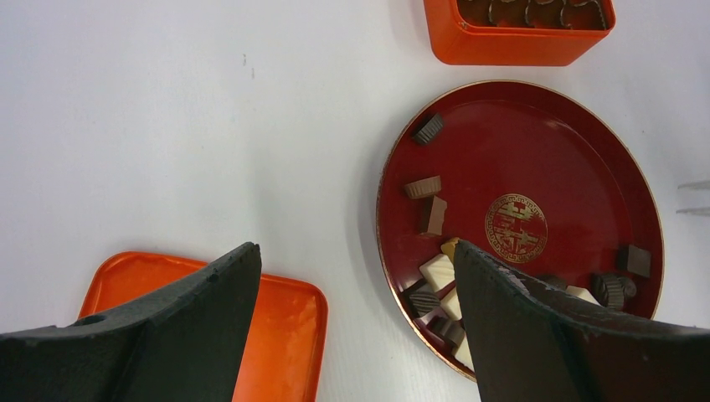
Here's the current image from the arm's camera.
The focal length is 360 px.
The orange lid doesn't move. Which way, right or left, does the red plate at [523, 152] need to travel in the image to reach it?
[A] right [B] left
B
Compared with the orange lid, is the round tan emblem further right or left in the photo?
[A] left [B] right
B
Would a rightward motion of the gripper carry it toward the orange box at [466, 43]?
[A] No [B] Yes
B
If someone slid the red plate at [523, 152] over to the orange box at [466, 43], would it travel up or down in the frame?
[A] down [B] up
B
